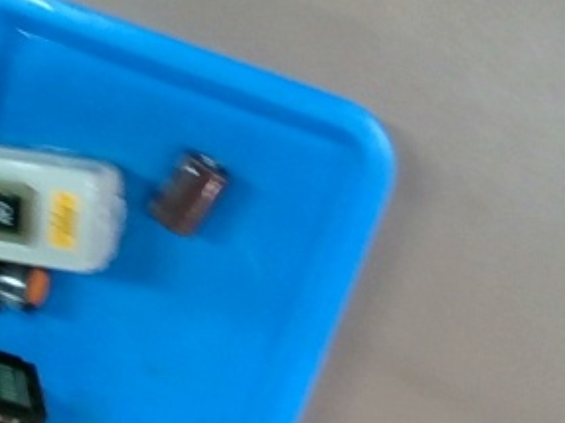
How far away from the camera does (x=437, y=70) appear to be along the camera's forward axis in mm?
428

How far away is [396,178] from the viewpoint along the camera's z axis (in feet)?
1.44

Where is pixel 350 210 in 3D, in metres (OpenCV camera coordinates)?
(0.036, 0.000, 0.420)

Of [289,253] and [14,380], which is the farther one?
[289,253]

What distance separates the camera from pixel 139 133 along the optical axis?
44.7 cm

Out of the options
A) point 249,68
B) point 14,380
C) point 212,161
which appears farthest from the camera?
point 212,161

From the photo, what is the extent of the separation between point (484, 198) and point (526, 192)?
0.02 meters

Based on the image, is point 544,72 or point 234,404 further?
point 234,404

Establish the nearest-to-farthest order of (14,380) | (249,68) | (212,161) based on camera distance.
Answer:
(14,380)
(249,68)
(212,161)

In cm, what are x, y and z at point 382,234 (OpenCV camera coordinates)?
(5.6, 1.4, 44.3)

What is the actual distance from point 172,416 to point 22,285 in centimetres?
12.5

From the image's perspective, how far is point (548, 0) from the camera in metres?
0.42

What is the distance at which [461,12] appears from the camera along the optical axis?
0.42m

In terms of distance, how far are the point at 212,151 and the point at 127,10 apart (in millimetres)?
90

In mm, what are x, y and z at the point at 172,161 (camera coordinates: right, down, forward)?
(-64, -29, 448)

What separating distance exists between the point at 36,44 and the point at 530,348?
33.3cm

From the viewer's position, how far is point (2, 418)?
1.191 feet

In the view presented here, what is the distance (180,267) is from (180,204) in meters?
0.05

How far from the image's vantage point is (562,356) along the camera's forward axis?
17.49 inches

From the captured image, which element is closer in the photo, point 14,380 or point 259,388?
point 14,380

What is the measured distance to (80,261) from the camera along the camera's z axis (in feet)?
1.35

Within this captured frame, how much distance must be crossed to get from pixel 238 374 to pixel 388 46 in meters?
0.21

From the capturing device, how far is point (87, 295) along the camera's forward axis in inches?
18.30
